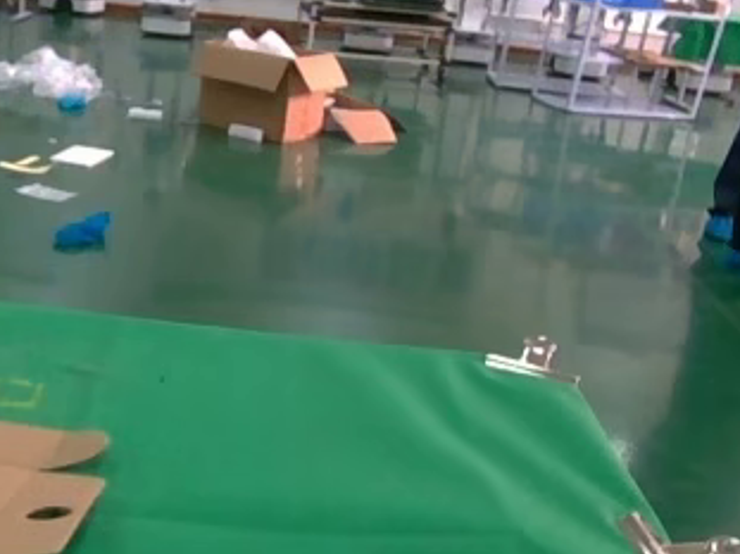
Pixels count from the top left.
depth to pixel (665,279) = 350 centimetres
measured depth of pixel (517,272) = 339 centimetres
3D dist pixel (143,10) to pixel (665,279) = 419 centimetres
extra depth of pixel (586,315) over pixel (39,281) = 42 centimetres
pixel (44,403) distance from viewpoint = 64 centimetres
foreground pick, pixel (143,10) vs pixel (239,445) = Pixel (239,445)
